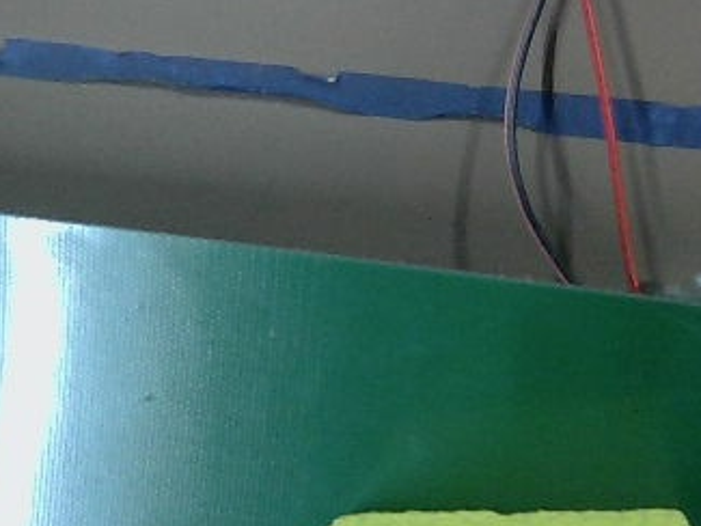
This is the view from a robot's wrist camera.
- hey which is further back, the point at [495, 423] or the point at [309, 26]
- The point at [309, 26].
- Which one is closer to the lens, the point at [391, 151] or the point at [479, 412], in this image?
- The point at [479, 412].
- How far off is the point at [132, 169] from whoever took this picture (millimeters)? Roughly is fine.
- About 262 mm.
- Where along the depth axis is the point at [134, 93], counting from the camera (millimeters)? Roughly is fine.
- About 262 mm.
